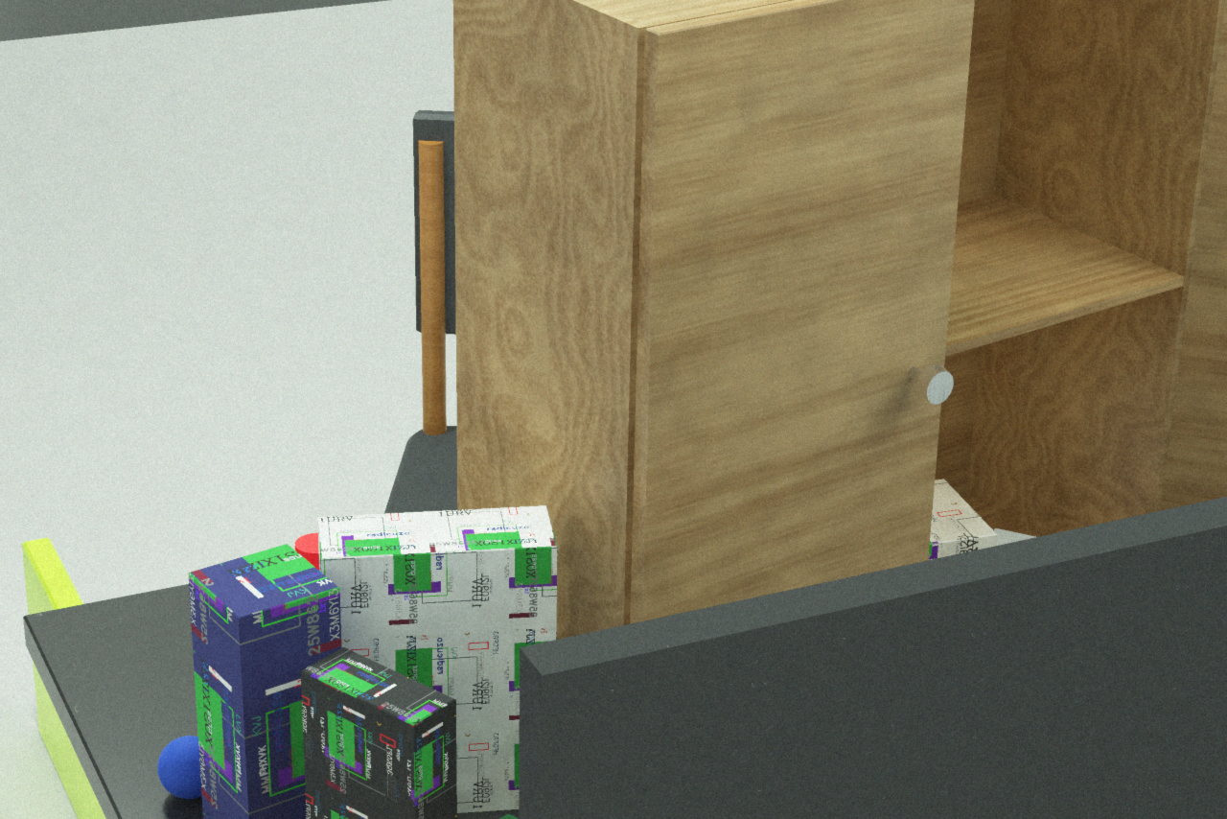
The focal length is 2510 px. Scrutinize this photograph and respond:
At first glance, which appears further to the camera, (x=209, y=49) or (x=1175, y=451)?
(x=209, y=49)

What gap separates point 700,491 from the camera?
1643 millimetres

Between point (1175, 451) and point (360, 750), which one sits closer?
point (360, 750)

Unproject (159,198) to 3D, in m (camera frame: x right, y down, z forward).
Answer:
(-0.890, -0.412, 4.927)

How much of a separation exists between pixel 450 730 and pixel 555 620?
0.485 ft

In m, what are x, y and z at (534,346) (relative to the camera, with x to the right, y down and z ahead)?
(-0.053, -0.042, 1.678)

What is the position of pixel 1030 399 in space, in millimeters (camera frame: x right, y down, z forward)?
(341, -8, 2051)

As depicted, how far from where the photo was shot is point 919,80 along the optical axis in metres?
1.622

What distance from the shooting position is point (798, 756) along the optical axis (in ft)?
3.006

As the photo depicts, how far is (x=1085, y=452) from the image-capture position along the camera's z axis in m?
2.012

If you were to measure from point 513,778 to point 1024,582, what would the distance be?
834mm

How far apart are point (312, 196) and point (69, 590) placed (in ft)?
6.838

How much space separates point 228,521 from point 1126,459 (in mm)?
2007

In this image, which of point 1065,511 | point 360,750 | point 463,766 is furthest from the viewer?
point 1065,511

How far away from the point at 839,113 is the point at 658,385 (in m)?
0.207

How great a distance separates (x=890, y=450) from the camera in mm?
1735

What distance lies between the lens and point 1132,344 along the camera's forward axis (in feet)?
6.363

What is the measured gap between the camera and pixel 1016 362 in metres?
2.055

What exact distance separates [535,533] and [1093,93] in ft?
1.922

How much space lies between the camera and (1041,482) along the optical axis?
6.773ft

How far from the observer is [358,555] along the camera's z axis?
5.320ft

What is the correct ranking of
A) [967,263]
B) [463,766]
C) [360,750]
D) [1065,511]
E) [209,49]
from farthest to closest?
[209,49] > [1065,511] > [967,263] > [463,766] > [360,750]
